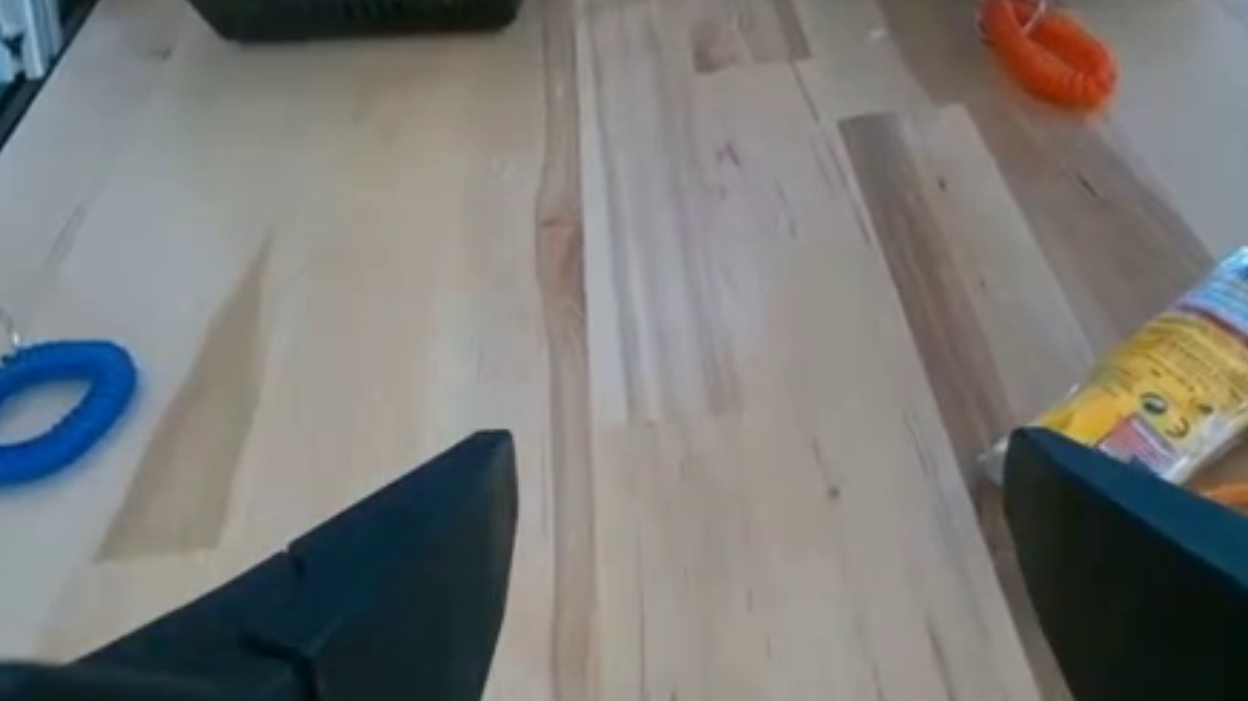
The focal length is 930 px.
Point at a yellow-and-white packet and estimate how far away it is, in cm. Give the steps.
Position in the image: (1203, 364)
Opposite edges: (1157, 316), (1247, 424)
Size in pixels = sqrt((1247 - 1157)^2 + (424 - 316)^2) = 141 px
Actual size ≈ 3.1 cm
Depth = focal length * actual size / size in pixels = 930 * 3.1 / 141 = 20.4 cm
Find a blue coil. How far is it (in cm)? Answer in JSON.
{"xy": [24, 416], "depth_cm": 26.2}
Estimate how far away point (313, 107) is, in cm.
35.7
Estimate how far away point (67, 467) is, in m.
0.25
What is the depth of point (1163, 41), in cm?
33.0
